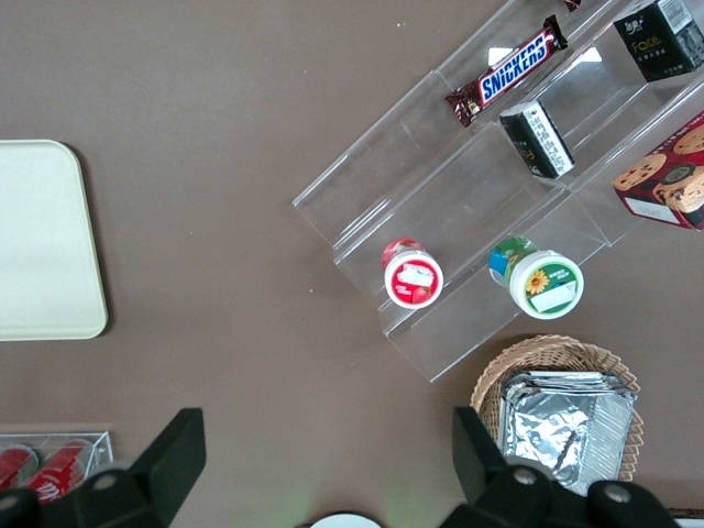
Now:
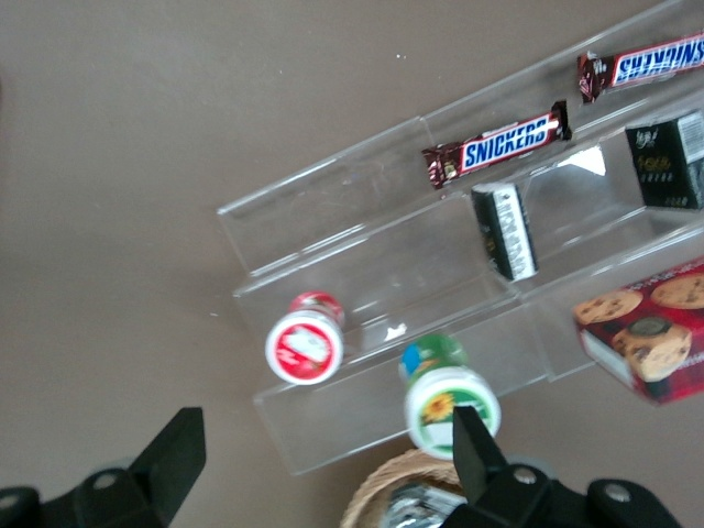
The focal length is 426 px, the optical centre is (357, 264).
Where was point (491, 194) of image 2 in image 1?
[521, 114]
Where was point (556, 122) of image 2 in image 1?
[551, 36]
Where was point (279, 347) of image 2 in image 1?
[396, 284]
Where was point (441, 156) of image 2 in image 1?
[462, 98]
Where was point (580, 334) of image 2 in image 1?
[624, 200]
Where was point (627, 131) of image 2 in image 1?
[616, 24]
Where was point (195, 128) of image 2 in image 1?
[249, 142]
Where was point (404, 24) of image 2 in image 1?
out of view
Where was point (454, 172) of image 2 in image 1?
[477, 107]
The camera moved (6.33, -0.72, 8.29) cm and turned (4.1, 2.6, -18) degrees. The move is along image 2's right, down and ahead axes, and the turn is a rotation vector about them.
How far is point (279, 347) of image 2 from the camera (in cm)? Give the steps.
Match in image 1: (396, 284)
Lens distortion: small
Without the rotation = (396, 284) rotated by (-4.1, -2.6, 18) degrees = (364, 322)
Shift in x = 364 - 279 = 85 px
Pixels from centre = 364 - 357 = 7 px
Depth = (focal length * move right - pixels from centre * move ahead) / shift = (426 * 6.33 - 7 * 8.29) / 85 = (2696.58 - 58.03) / 85 = 2638.55 / 85 = 31.0 cm
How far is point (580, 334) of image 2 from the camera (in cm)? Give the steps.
Match in image 1: (624, 200)
Lens distortion: small
Without the rotation = (624, 200) rotated by (-4.1, -2.6, 18) degrees = (600, 312)
Shift in y = 312 - 334 = -22 px
Pixels from centre = 312 - 264 = 48 px
Depth = (focal length * move down - pixels from centre * move ahead) / shift = (426 * (-0.72) - 48 * 8.29) / (-22) = (-306.72 - 397.92) / (-22) = -704.64 / (-22) = 32.0 cm
